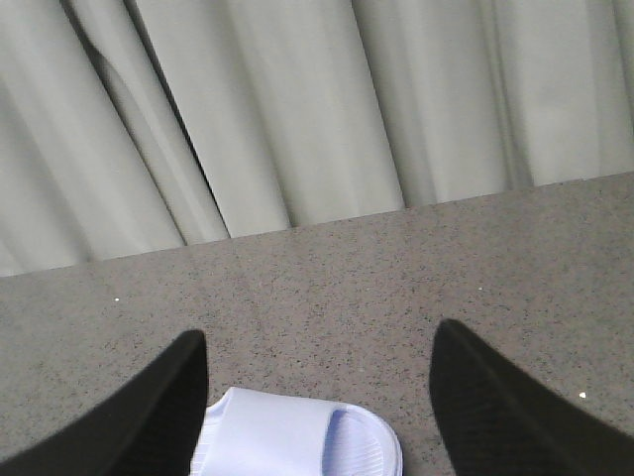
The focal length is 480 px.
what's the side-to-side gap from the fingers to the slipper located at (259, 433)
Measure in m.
Left by 0.040 m
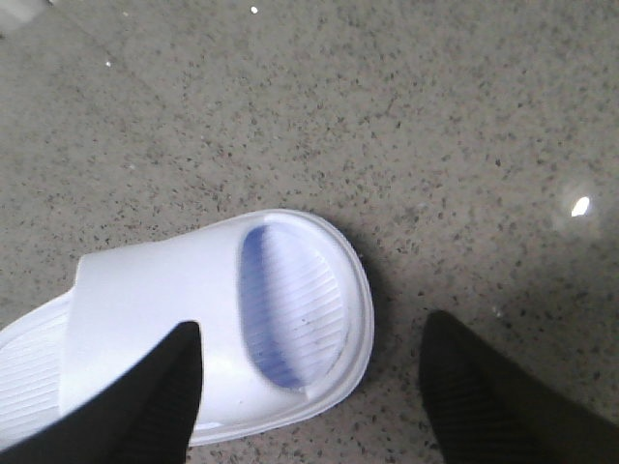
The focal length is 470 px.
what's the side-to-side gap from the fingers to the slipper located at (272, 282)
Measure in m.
Left by 0.018 m
